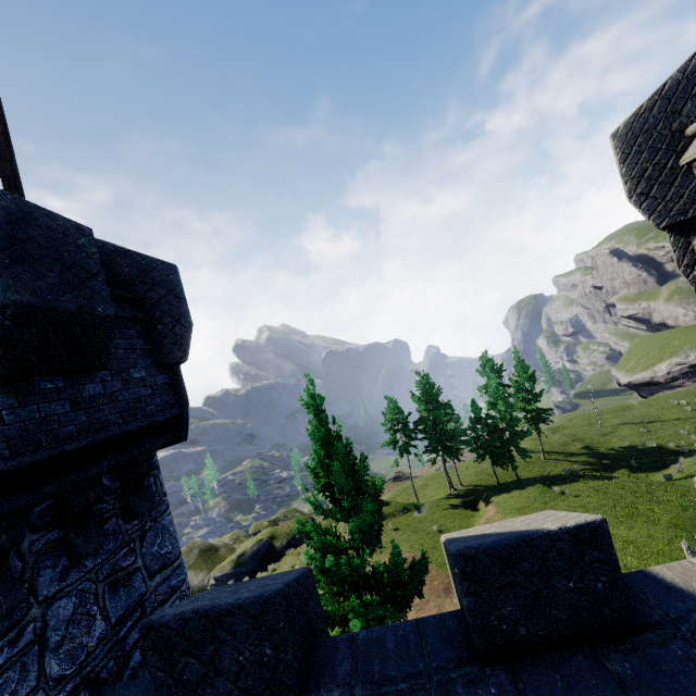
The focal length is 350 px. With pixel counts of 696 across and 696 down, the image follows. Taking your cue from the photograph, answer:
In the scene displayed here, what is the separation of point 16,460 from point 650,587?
615 centimetres

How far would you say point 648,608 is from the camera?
3.12 m

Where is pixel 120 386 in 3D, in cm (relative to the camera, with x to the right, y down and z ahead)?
(-322, 55, 493)

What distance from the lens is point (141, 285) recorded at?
234 inches

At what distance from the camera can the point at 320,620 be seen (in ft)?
13.5

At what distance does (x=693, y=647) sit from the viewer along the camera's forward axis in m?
2.70

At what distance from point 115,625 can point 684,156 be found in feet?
33.9

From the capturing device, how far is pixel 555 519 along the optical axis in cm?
335

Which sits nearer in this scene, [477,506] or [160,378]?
[160,378]

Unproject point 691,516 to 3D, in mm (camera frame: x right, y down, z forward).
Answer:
(21367, 10463, 21672)

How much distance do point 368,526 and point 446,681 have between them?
605 centimetres

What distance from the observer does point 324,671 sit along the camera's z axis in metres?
3.37

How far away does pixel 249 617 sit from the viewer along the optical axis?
3172 mm

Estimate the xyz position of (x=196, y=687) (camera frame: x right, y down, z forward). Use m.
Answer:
(-1.40, 3.13, 3.20)

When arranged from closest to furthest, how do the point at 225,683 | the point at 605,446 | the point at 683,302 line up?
1. the point at 225,683
2. the point at 605,446
3. the point at 683,302

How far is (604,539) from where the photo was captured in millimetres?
2965

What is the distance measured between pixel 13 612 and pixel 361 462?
699 centimetres

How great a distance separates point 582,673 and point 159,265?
7.41 metres

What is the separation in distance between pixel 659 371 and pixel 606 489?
4431 centimetres

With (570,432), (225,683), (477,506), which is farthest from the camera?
(570,432)

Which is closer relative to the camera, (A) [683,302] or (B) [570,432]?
(B) [570,432]

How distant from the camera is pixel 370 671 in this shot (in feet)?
10.6

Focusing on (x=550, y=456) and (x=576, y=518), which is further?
(x=550, y=456)
